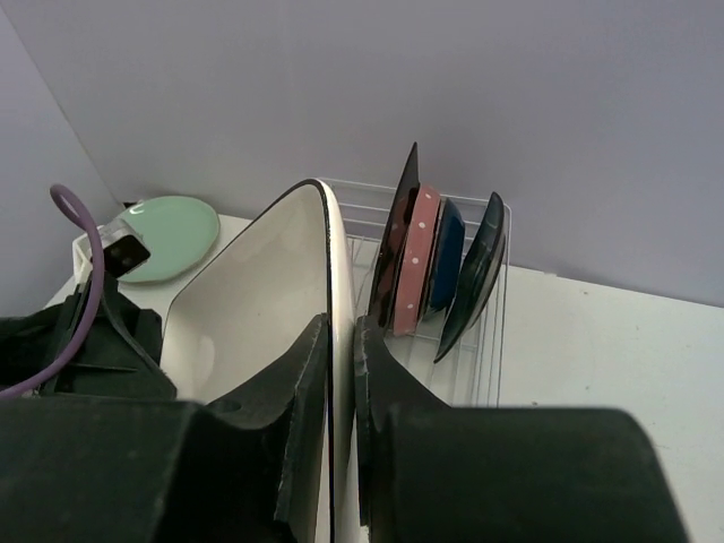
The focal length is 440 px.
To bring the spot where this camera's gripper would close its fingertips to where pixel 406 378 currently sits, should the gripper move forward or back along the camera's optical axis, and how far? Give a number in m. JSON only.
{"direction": "back", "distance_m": 0.057}

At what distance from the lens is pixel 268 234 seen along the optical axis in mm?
232

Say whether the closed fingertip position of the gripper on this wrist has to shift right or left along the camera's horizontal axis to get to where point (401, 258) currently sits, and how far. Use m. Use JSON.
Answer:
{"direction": "right", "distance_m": 0.048}

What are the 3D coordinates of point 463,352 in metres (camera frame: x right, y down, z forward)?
(0.135, 0.099, 0.593)

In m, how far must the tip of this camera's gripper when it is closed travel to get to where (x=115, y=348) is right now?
0.245

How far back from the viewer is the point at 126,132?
0.695 m

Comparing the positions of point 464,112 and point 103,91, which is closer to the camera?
point 464,112

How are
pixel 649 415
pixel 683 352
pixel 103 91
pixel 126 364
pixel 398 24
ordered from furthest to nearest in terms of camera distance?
1. pixel 103 91
2. pixel 683 352
3. pixel 649 415
4. pixel 398 24
5. pixel 126 364

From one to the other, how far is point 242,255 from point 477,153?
16.35 inches

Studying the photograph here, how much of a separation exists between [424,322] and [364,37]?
367mm

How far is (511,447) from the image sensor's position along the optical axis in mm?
33

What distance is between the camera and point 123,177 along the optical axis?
0.777m

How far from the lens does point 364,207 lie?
696mm

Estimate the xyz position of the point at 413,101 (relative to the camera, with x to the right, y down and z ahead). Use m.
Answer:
(0.063, -0.218, 0.543)

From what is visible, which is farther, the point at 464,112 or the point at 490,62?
the point at 464,112

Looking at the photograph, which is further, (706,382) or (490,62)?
(706,382)

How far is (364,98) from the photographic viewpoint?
55.9cm

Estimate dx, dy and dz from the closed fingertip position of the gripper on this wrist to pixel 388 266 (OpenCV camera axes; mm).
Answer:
(32, -28, 296)

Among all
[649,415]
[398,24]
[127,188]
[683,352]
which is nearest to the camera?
[398,24]

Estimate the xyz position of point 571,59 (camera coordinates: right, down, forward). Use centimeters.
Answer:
(21.8, -22.8, 45.7)

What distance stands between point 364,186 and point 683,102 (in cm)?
39.6

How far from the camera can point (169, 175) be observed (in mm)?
752

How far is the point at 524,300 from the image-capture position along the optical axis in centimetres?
64.4

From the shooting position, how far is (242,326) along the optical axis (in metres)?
0.262

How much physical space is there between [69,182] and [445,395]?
0.677m

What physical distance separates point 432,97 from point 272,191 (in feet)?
1.022

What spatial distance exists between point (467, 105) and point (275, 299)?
1.323 feet
